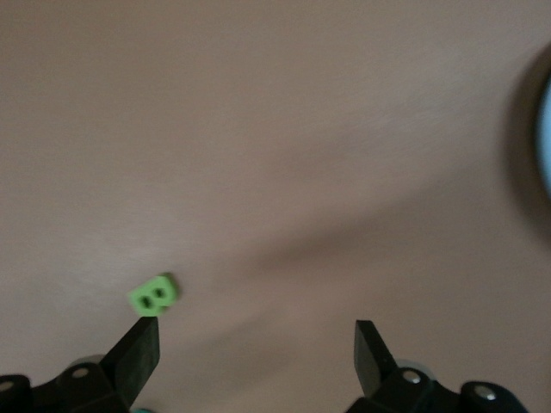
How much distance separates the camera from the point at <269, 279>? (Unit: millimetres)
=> 256
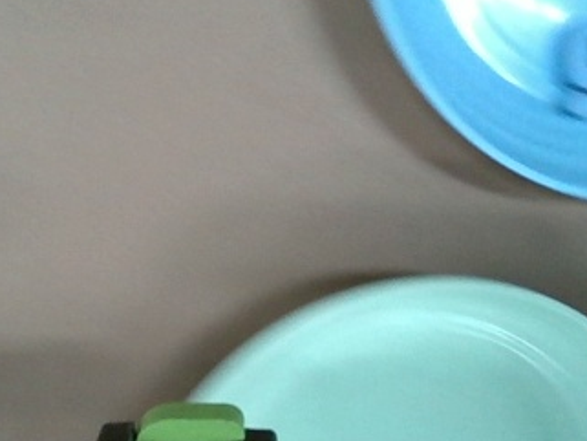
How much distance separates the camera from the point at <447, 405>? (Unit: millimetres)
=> 254
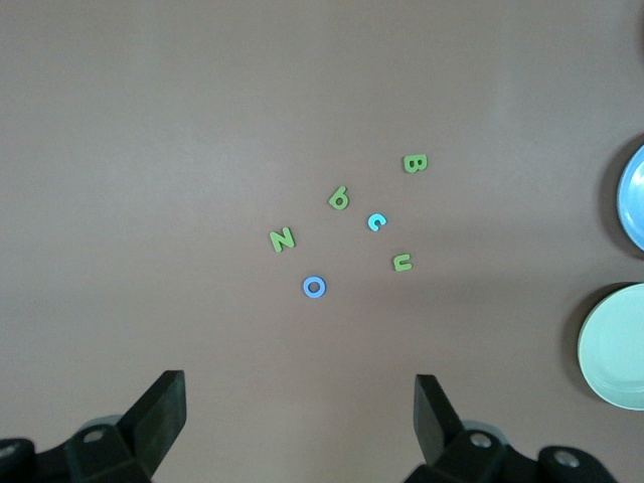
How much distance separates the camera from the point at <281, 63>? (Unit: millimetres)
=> 564
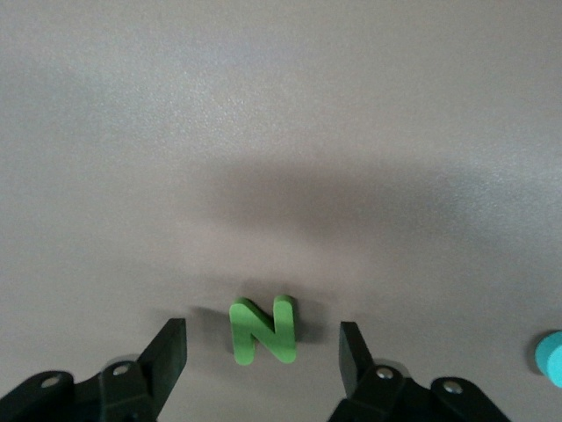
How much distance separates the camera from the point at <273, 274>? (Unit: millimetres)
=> 161
